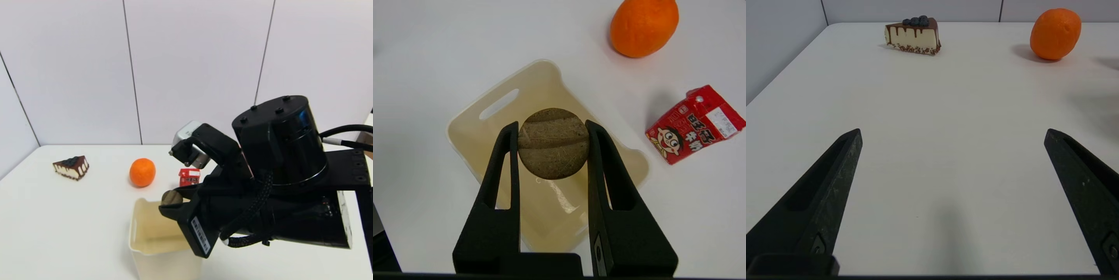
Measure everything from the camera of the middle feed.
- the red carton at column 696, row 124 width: 47 millimeters
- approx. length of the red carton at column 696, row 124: 87 millimeters
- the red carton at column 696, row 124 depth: 227 millimeters
